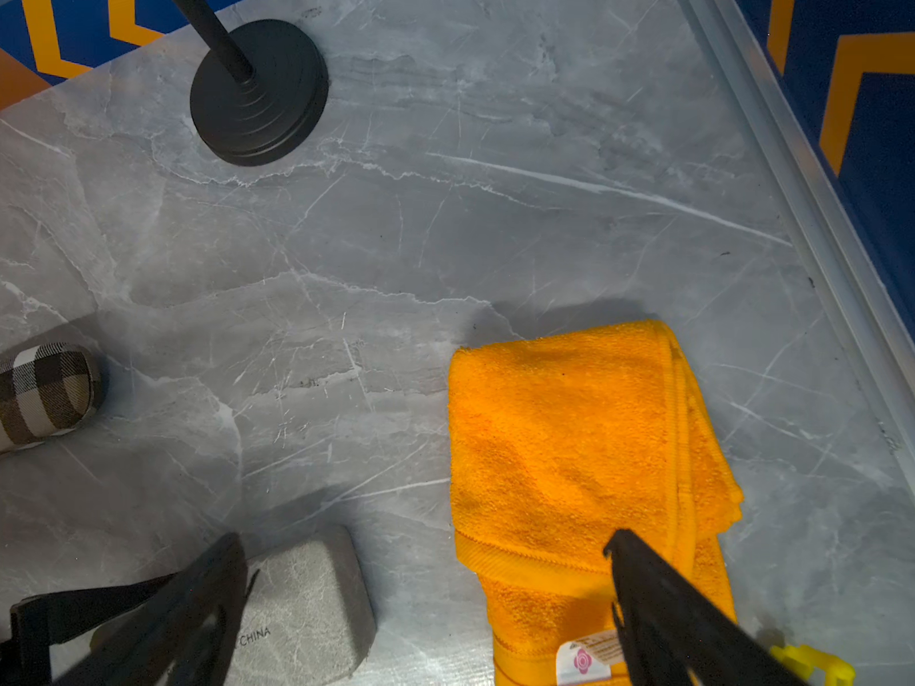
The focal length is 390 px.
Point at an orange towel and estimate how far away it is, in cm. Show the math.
Location: (564, 446)
Edge pixels: (454, 531), (739, 487)
Apparent size = sqrt((739 - 454)**2 + (531 - 487)**2) = 288 px
Actual size ~ 14.5 cm
Distance from the camera = focal length * actual size / apparent size = 390 * 14.5 / 288 = 19.6 cm
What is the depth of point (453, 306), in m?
0.258
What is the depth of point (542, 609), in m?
0.198
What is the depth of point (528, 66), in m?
0.278
